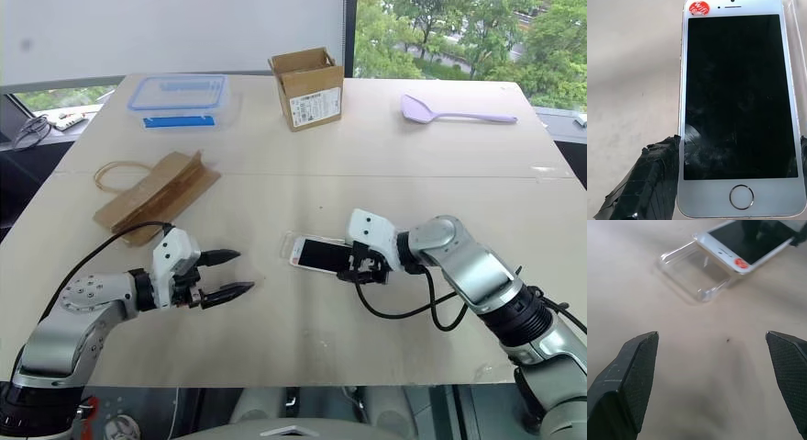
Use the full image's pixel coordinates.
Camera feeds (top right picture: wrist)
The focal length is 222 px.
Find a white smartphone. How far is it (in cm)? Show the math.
Position in the image: (736, 109)
Edges: (679, 106), (796, 106)
Span in pixels = 796 − 679 = 117 px
Physical span ≈ 5.8 cm
Depth = focal length × physical span ÷ span in pixels = 222 × 5.8 ÷ 117 = 11.0 cm
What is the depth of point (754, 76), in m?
0.113
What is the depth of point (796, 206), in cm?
9.5
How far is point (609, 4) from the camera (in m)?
0.160
